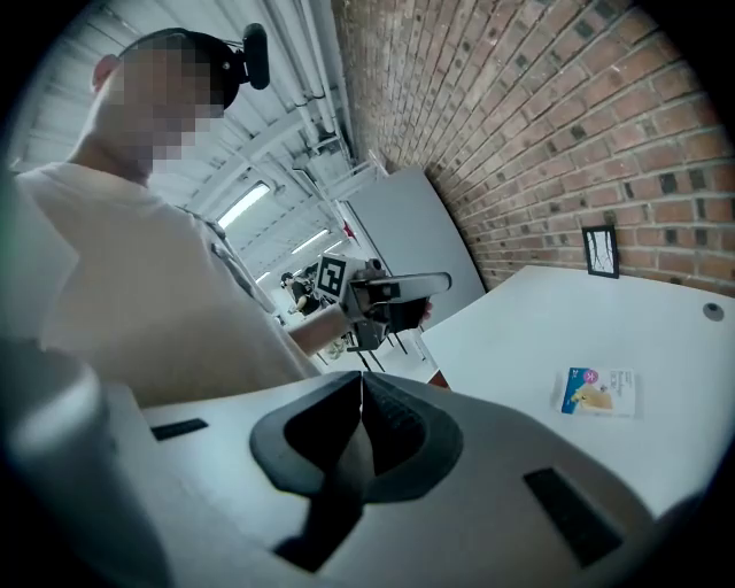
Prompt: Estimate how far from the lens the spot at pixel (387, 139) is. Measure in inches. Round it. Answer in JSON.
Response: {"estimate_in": 44}

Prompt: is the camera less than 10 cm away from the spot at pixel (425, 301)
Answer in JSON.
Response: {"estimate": false}

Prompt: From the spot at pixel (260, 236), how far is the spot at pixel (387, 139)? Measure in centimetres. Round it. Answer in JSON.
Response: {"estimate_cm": 326}

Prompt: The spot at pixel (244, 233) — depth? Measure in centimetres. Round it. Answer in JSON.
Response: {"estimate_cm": 289}

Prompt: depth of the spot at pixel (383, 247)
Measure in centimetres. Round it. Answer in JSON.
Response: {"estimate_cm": 98}

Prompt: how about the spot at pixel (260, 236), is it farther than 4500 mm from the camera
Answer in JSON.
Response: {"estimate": false}

